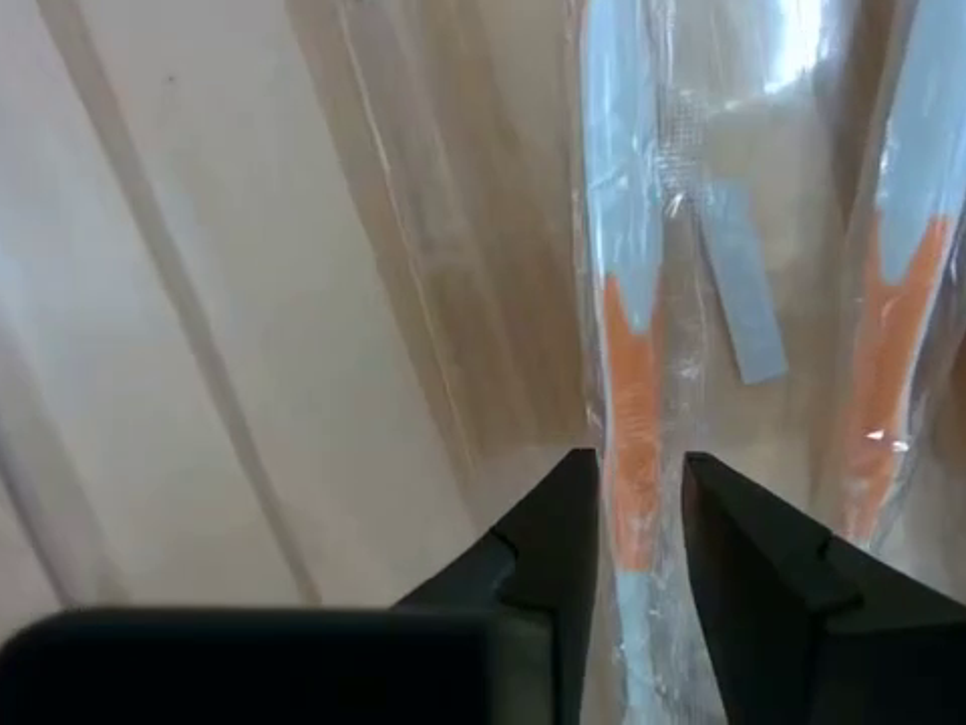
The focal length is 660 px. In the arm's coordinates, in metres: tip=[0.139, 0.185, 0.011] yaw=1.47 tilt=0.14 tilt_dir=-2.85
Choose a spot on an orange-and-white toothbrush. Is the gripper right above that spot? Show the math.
Orange-and-white toothbrush: pixel (628, 345)
Going straight down, the gripper lands at: (640, 445)
Gap right in the picture: about -0.003 m
Gap up in the picture: about 0.019 m
Picture right, in the arm's axes = (cos(yaw), sin(yaw)) = (cos(1.47), sin(1.47)) = (0.101, 0.995)
Picture up, in the arm's axes = (-sin(yaw), cos(yaw)) = (-0.995, 0.101)
Move = gap right * picture right + gap up * picture up = -0.003 * (0.101, 0.995) + 0.019 * (-0.995, 0.101) = (-0.019, -0.001) m
New position = tip + move = (0.139, 0.185) + (-0.019, -0.001) = (0.120, 0.184) m
Length of the move = sqrt((-0.019)^2 + (-0.001)^2) = 0.019 m
Lined up (within 0.02 m)? 0.019 < 0.02, so yes
